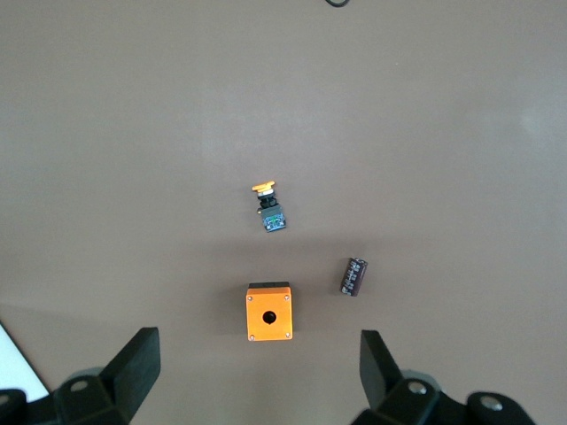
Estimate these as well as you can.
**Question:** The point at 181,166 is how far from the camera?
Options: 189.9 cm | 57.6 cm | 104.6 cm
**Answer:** 57.6 cm

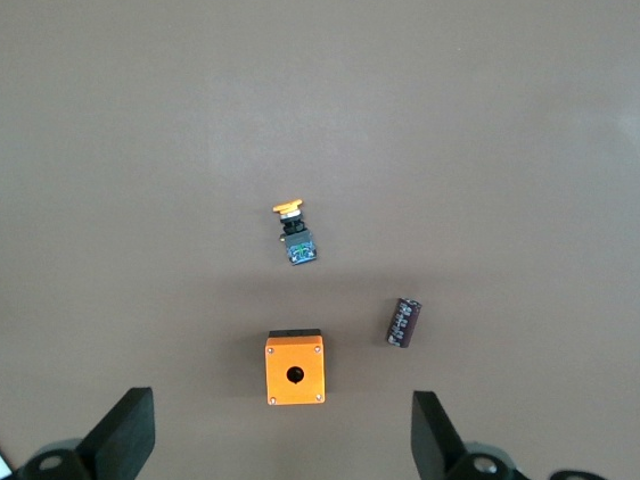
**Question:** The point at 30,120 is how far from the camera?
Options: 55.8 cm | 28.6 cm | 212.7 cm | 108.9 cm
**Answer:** 55.8 cm

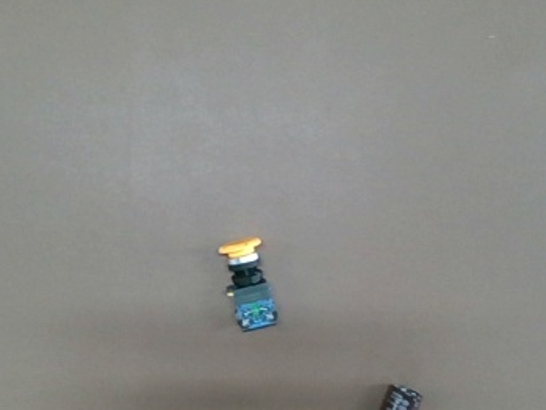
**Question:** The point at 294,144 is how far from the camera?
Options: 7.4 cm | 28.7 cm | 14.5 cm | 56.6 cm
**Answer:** 56.6 cm

